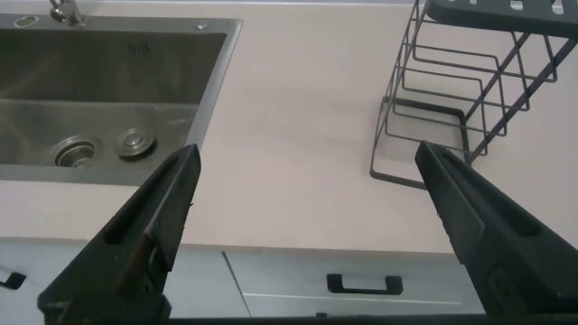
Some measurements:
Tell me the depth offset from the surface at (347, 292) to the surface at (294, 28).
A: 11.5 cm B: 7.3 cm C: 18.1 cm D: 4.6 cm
C

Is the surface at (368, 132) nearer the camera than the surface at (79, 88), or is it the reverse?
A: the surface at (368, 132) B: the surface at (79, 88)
A

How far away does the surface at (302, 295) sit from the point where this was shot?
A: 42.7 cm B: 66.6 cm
A

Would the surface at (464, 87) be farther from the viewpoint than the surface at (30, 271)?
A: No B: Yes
B

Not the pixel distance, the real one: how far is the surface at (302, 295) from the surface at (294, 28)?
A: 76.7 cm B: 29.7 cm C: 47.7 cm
C

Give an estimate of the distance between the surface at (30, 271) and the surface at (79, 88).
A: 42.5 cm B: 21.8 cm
A

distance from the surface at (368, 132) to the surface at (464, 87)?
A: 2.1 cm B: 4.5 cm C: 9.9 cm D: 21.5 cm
D

